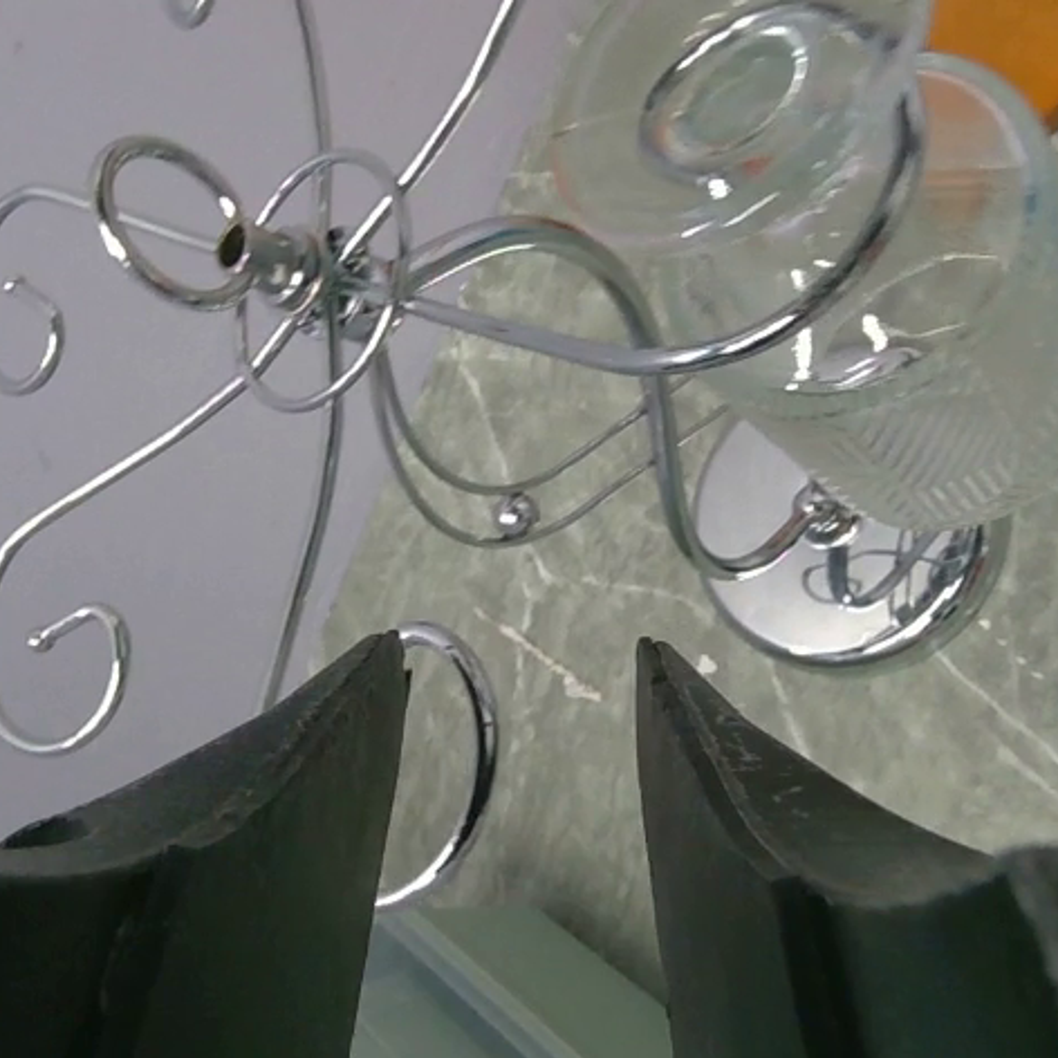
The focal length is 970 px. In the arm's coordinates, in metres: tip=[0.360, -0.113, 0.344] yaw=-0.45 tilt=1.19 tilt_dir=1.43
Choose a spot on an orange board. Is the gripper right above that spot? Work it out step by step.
Orange board: pixel (1056, 45)
Going straight down, the gripper lands at: (1007, 716)
Error right in the picture ≈ 0.048 m
Error up in the picture ≈ 0.284 m
Picture right, in the arm's axes = (cos(yaw), sin(yaw)) = (cos(-0.45), sin(-0.45)) = (0.900, -0.435)
Picture up, in the arm's axes = (-sin(yaw), cos(yaw)) = (0.435, 0.900)
Move = error right × picture right + error up × picture up = 0.048 × (0.900, -0.435) + 0.284 × (0.435, 0.900) = (0.167, 0.235) m
Target = tip + move = (0.360, -0.113) + (0.167, 0.235) = (0.527, 0.122) m
Distance to move = √(0.167² + 0.235²) = 0.288 m
Lined up (within 0.02 m)? 0.288 ≥ 0.02, so no
